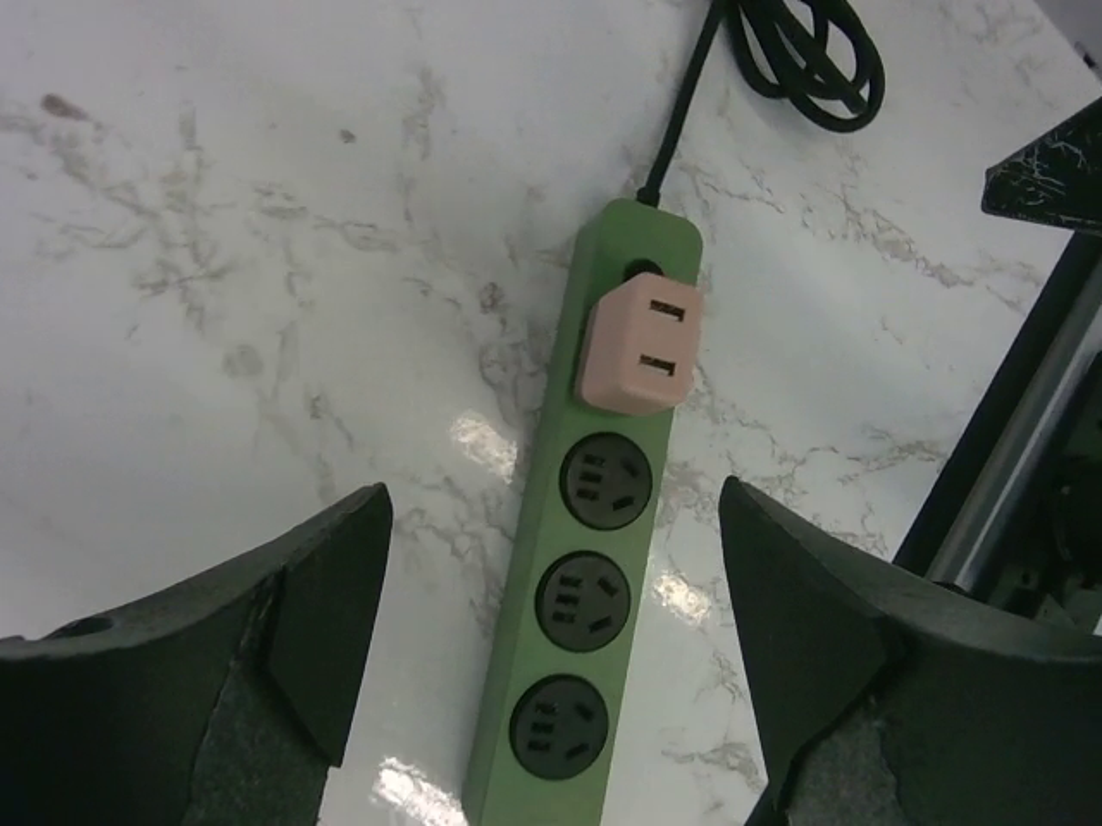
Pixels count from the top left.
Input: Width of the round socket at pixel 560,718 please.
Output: 3.6 centimetres
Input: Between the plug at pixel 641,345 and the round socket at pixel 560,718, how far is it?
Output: 13.5 centimetres
